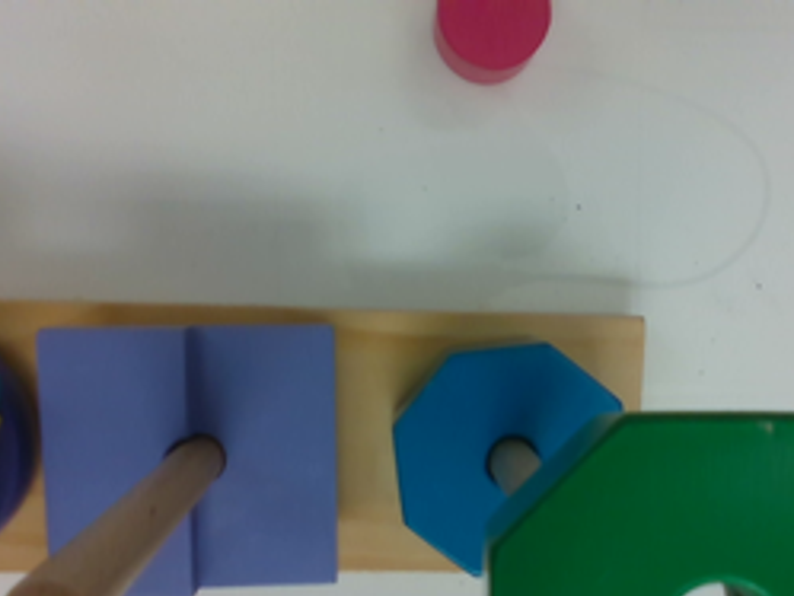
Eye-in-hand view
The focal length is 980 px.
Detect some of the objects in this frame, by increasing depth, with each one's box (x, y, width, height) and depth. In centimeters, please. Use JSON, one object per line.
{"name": "purple rectangular block", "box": [188, 325, 150, 261], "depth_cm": 28.2}
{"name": "blue octagonal block", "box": [395, 344, 227, 230], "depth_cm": 28.6}

